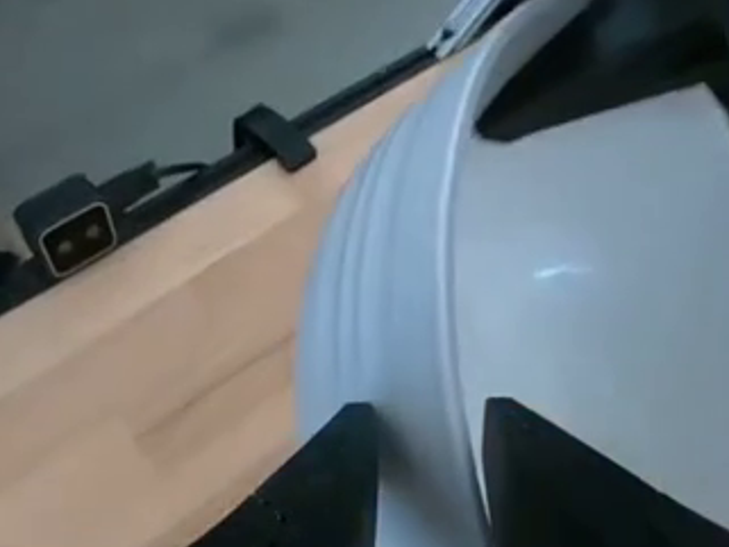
Determine the distance from the surface at (346, 357) to the surface at (185, 189). Approximately 38.8 centimeters.
Range to the surface at (275, 371)? Close to 43.2 centimeters.
Estimate depth: the surface at (348, 69). It's roughly 148.0 centimeters from the lens.
Give me the range from the camera to the surface at (711, 194). The depth is 19.4 centimeters.
The surface at (275, 371) from the surface at (637, 51), distance? I get 32.2 centimeters.
